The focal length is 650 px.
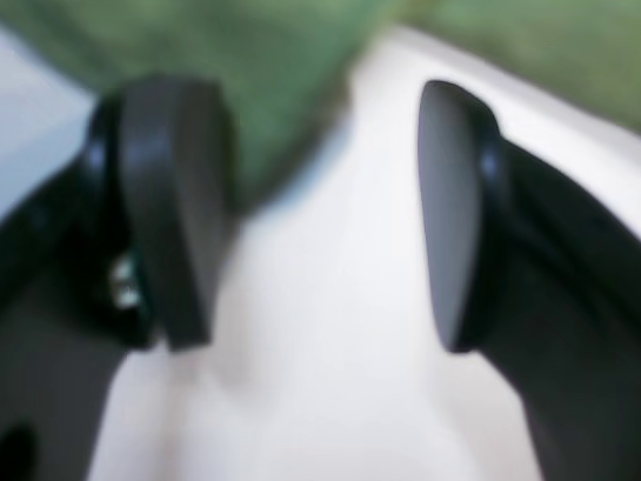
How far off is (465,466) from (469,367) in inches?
0.96

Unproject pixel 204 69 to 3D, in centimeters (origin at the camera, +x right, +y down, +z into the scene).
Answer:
(-2.0, -3.0, 10.9)

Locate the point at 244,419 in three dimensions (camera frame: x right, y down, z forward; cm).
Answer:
(-1.5, 3.5, 13.2)

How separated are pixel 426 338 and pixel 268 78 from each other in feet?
0.207

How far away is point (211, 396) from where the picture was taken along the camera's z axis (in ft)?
0.421

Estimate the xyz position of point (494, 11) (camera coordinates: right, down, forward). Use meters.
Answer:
(0.033, -0.044, 0.120)

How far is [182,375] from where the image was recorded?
4.92 inches

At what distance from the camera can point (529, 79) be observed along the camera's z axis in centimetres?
12.6

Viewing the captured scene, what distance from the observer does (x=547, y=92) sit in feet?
0.424

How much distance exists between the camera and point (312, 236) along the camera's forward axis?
0.124m

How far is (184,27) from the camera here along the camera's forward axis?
0.352 feet

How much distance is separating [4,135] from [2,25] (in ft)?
0.058

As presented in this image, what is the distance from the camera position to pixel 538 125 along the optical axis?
131mm

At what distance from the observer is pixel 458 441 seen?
0.148 metres

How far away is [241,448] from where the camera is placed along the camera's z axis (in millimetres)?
133
